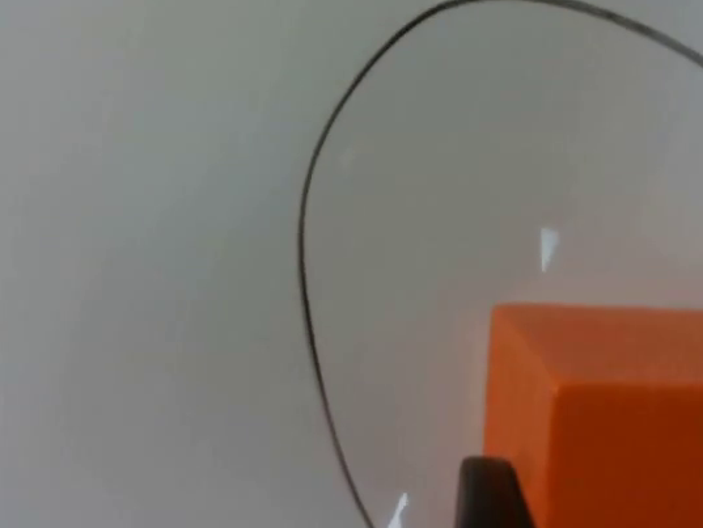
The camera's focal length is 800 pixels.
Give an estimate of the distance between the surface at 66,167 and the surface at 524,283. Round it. 3 inches
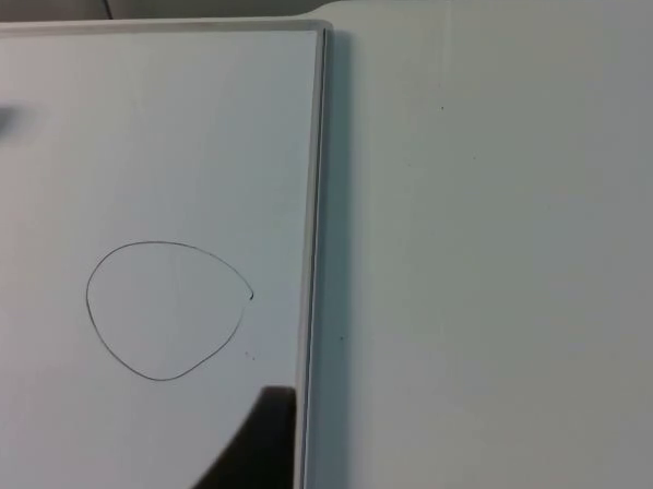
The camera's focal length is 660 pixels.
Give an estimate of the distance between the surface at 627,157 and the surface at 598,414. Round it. 9 inches
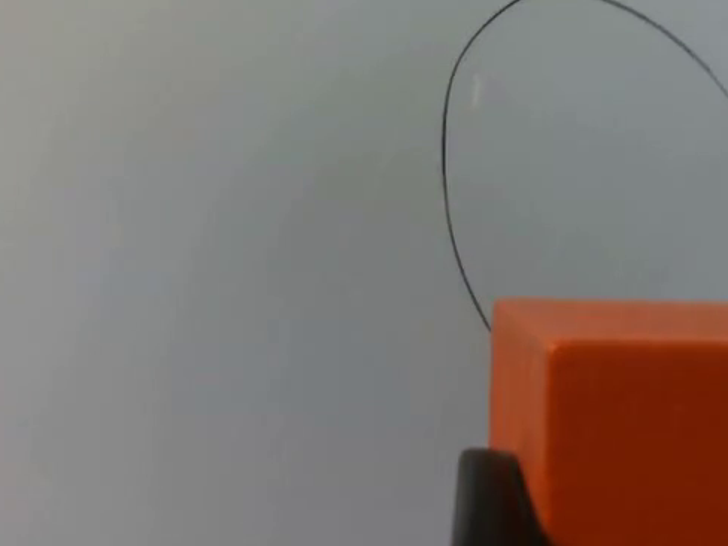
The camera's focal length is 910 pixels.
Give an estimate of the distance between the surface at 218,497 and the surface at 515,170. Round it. 5 inches
